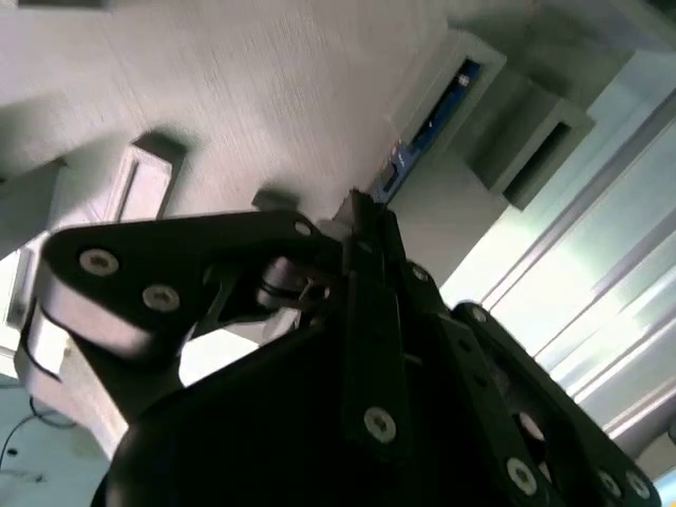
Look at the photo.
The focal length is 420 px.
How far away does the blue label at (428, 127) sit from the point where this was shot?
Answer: 12.9 centimeters.
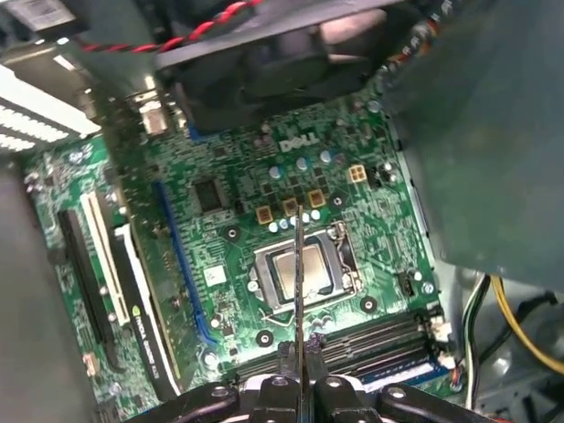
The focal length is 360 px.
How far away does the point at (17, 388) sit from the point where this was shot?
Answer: 18.2 centimeters.
